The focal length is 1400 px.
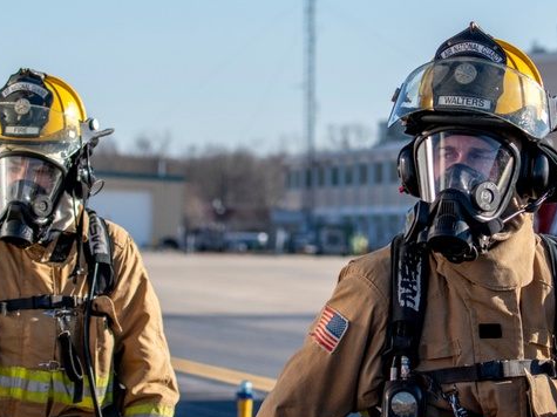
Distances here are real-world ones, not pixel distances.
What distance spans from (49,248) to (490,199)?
74.5 inches

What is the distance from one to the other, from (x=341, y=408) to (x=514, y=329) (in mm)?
448

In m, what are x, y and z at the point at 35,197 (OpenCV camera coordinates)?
(-0.78, -0.04, 4.62)

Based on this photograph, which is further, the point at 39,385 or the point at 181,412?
the point at 181,412

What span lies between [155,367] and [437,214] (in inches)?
68.0

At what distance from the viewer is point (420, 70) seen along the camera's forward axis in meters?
3.47

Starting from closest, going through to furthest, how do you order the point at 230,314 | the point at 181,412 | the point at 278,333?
the point at 181,412 → the point at 278,333 → the point at 230,314

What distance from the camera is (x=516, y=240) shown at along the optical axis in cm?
335

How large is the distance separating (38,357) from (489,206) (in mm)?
1846

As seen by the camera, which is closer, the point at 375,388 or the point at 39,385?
the point at 375,388

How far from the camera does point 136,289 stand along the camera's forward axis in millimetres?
4725

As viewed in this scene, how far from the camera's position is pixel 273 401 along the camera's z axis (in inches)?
130

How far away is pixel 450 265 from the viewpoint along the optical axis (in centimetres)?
330

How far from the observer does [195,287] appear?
3927 cm

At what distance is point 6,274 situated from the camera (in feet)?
15.0

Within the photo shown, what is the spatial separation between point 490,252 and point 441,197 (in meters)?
0.18

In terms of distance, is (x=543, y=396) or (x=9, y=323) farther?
(x=9, y=323)

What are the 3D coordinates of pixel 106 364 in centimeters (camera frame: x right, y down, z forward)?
(-56, 51, 462)

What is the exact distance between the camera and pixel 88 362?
452 cm

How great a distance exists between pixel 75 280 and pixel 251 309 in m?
25.1

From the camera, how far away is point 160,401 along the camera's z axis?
15.2 ft

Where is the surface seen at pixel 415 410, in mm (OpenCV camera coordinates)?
(308, 455, 3134)

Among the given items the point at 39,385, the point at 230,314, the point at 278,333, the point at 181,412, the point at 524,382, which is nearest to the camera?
the point at 524,382
